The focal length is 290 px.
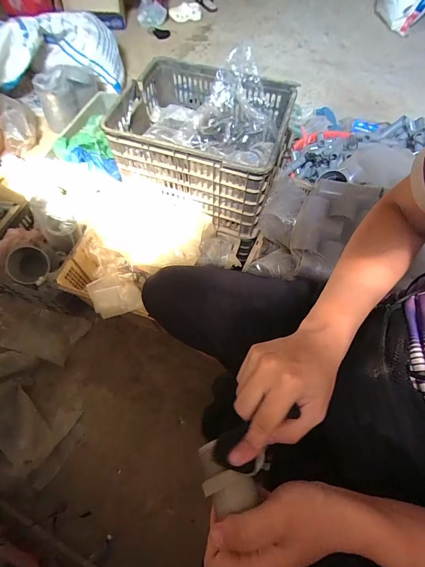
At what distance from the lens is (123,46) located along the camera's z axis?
71.65 inches

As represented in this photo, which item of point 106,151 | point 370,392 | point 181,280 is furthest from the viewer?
point 106,151

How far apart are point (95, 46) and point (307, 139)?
44.83 inches

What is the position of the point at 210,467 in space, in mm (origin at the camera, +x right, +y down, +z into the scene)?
(-2, 155, 246)

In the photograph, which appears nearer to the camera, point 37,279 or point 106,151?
point 37,279

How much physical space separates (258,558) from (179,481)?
754 millimetres

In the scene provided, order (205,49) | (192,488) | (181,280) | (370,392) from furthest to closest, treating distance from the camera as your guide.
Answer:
(205,49), (192,488), (181,280), (370,392)

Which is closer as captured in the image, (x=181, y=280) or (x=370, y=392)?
(x=370, y=392)

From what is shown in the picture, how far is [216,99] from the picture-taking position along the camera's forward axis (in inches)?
34.18

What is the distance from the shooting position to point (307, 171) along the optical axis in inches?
42.26

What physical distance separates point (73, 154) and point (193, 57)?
5.468ft

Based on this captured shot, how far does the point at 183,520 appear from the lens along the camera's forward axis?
806 millimetres

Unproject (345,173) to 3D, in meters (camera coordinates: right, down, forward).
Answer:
(0.418, -0.344, 0.910)

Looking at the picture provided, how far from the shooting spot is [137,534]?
0.789 m

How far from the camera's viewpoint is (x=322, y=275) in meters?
0.741

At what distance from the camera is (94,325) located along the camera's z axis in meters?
1.044

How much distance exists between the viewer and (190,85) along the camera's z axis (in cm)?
91.9

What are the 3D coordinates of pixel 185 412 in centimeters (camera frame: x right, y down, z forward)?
(-8.8, 41.4, 93.3)

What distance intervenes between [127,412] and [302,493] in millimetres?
797

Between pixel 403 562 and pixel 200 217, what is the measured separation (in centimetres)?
81.4

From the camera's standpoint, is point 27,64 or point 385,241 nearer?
point 385,241

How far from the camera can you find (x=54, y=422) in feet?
2.899

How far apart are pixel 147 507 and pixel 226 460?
2.562 ft
